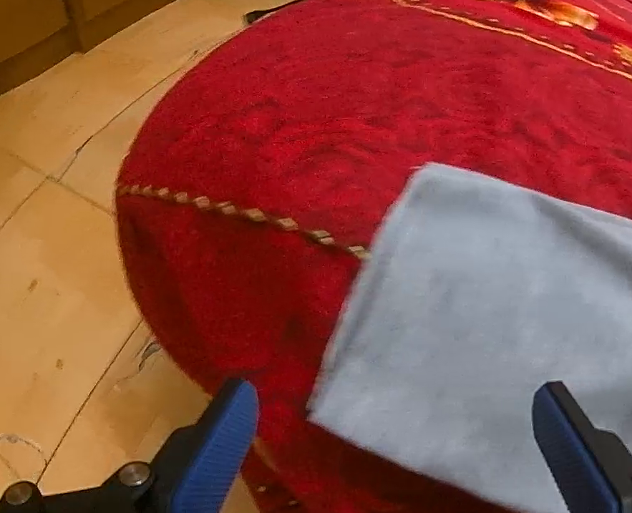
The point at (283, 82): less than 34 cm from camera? Yes
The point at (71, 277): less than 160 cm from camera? Yes
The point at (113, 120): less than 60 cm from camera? No
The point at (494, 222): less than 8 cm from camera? No
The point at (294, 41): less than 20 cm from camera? No
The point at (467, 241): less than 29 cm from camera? Yes
